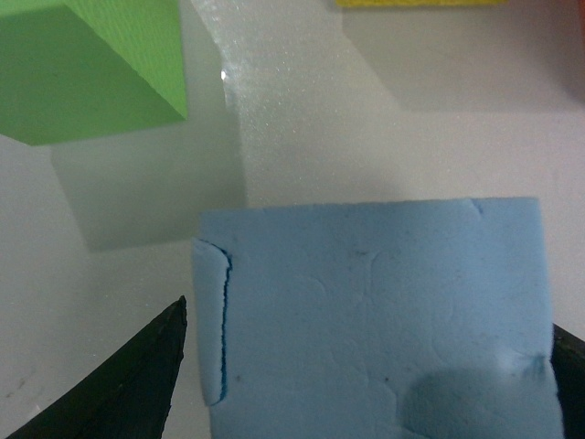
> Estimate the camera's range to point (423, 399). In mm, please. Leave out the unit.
64
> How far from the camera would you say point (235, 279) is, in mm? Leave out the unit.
70
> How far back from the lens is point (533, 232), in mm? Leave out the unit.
66
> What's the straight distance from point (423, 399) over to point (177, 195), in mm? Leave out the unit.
111
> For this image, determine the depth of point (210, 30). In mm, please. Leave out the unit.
147
